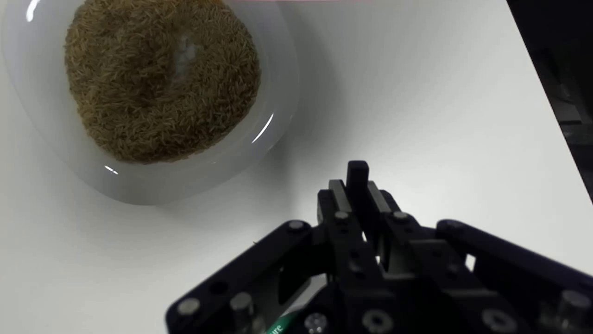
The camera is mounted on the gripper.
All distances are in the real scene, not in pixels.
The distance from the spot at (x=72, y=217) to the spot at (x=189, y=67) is 0.175 meters.
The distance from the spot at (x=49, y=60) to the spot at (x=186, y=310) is 0.273 meters.
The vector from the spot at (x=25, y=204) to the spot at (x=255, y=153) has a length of 0.215 meters.
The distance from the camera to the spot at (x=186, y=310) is 0.082 meters.
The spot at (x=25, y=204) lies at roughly 0.288 meters from the camera.
